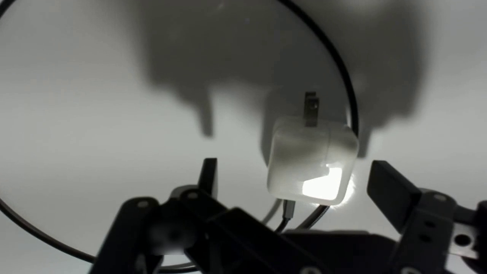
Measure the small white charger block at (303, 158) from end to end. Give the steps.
Physical size ≈ 4.5 cm
Endpoints: (270, 154), (353, 166)
Apparent size = √((353 - 270)² + (166 - 154)²) = 84 px
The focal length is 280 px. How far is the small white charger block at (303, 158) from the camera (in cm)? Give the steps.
Distance = focal length × physical size / apparent size = 280 × 4.5 / 84 = 15.0 cm
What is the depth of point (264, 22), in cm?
15.8
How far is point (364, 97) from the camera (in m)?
0.168
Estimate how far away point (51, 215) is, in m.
0.233
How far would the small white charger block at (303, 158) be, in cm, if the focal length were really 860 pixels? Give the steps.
Distance = focal length × physical size / apparent size = 860 × 4.5 / 84 = 46.1 cm
